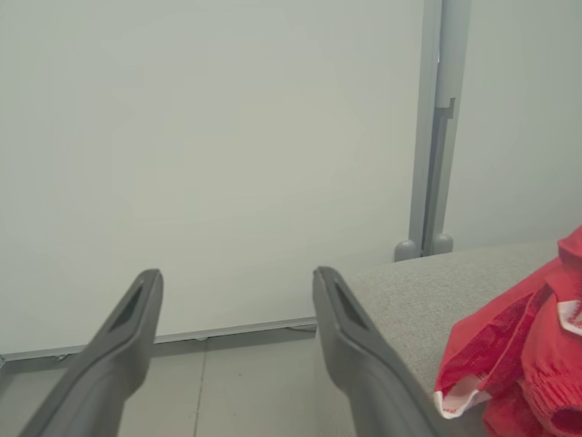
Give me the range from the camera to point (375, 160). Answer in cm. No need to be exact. About 73 centimeters from the camera.
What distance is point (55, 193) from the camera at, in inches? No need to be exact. Maybe 25 inches.
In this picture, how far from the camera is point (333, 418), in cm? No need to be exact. I'd say 40 centimeters.
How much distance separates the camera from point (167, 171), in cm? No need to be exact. 66 centimeters or so.
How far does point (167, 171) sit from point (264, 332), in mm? My estimate is 482 millimeters.
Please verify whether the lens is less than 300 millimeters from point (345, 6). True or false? False
